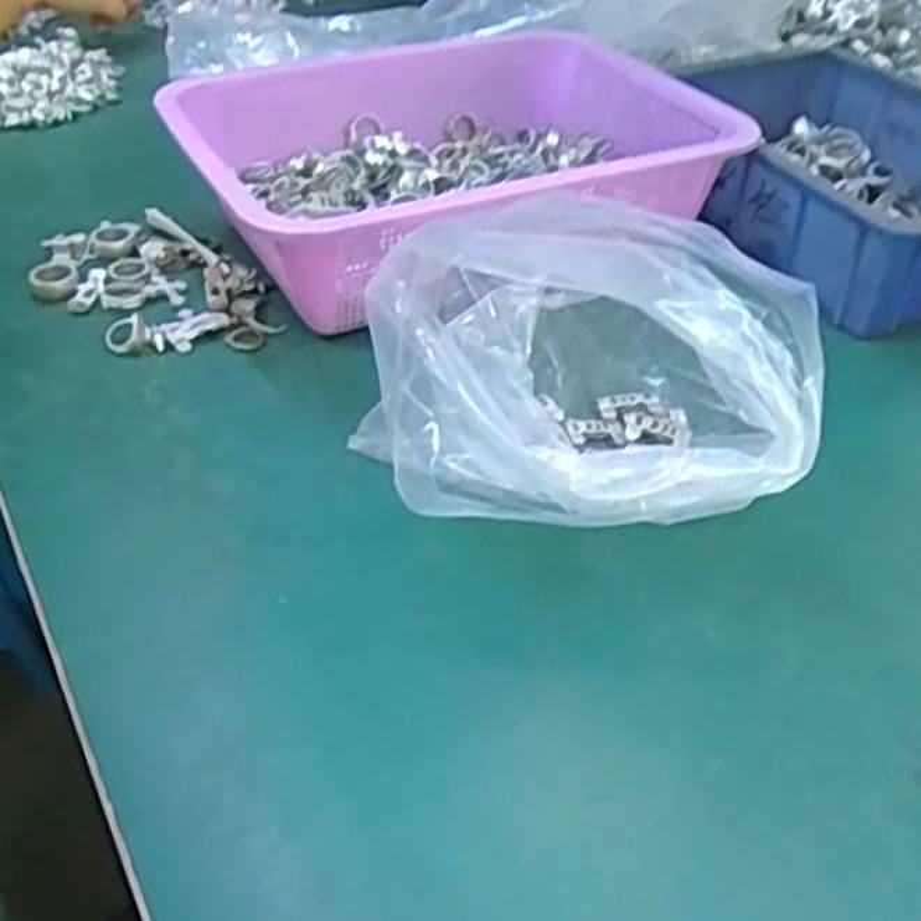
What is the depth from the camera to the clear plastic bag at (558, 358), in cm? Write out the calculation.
Edge pixels: (373, 352), (824, 352)
True size across the line of sight ~ 18.7 cm
Size in pixels = 824 - 373 = 451 px
Focal length ~ 980 px
Distance = focal length * true size / size in pixels = 980 * 18.7 / 451 = 40.6 cm
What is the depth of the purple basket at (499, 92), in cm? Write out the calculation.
Edge pixels: (221, 207), (759, 126)
True size across the line of sight ~ 33.3 cm
Size in pixels = sqrt((759 - 221)**2 + (207 - 126)**2) = 544 px
Distance = focal length * true size / size in pixels = 980 * 33.3 / 544 = 60.0 cm
